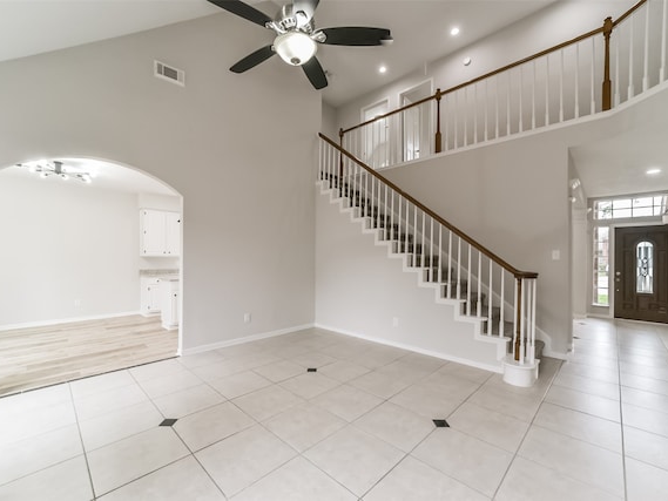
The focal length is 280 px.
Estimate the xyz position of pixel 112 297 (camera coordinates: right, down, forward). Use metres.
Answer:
(-4.91, 1.04, 6.14)

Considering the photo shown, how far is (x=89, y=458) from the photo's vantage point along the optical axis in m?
1.88

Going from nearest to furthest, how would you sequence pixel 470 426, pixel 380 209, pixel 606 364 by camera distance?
1. pixel 470 426
2. pixel 606 364
3. pixel 380 209

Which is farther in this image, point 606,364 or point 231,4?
point 606,364

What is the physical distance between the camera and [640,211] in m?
6.60

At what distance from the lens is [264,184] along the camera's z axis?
185 inches

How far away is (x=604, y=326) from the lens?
5910mm

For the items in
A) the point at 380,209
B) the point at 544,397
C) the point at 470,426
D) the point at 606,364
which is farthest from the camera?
the point at 380,209

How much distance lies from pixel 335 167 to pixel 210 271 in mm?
3253

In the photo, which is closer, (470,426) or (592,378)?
(470,426)

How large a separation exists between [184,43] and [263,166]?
1843 millimetres

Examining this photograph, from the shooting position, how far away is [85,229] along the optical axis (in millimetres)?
5826

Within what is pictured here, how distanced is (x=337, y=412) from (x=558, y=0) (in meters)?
6.96

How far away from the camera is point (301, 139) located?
5.26m

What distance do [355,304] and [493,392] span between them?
2.37 metres

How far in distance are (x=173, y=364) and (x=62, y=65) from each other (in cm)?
351

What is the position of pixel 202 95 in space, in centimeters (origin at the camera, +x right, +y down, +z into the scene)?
(-186, -218, 395)

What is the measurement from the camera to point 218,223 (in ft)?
13.6

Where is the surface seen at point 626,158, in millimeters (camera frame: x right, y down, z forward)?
(4222, -1326, 4226)

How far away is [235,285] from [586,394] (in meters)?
4.37

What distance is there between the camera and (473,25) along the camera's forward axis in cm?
525

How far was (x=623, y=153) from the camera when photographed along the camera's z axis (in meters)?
4.00

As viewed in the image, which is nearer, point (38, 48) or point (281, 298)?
point (38, 48)
